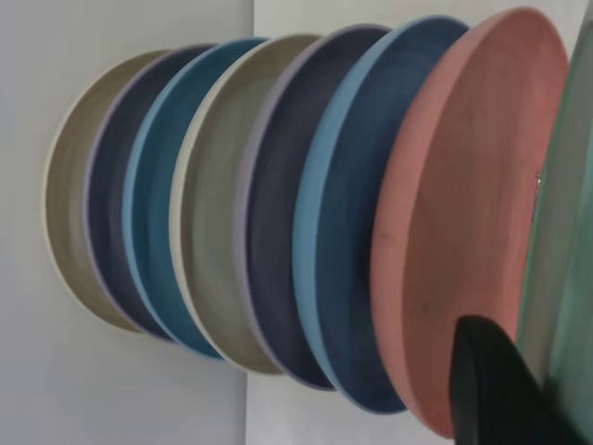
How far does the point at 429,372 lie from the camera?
0.805ft

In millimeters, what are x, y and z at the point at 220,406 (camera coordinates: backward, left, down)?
(-516, 74, 161)

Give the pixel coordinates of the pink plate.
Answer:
[462,222]

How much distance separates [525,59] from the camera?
27.5 cm

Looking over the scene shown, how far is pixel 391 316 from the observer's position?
0.718 ft

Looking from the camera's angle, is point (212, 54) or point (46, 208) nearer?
point (212, 54)

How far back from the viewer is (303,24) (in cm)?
48.6

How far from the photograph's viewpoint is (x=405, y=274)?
0.691 feet

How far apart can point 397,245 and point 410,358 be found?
52mm

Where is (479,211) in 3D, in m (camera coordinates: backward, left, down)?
(-0.287, -0.089, -0.009)

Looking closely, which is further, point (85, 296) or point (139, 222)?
point (85, 296)

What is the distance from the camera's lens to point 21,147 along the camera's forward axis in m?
0.41

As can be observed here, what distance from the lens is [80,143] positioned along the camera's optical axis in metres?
0.36

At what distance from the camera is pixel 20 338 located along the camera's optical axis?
0.41 m

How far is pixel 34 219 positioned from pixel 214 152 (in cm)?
19.8

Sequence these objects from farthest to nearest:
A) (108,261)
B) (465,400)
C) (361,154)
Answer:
(108,261)
(361,154)
(465,400)

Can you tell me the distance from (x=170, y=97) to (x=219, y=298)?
0.347 ft

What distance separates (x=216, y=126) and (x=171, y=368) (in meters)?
0.27
